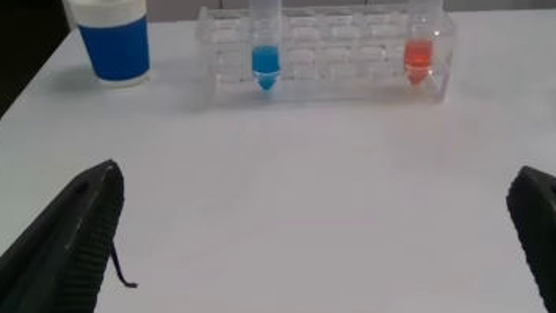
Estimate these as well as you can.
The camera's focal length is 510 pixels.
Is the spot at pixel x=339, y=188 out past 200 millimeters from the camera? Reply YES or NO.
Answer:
YES
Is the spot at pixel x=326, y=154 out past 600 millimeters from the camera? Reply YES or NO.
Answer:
NO
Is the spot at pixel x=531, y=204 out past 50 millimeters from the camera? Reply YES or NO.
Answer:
YES
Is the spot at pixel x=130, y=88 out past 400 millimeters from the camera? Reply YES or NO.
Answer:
YES
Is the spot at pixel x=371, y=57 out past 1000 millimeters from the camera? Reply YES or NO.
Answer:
NO
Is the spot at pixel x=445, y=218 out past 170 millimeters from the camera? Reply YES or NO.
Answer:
YES
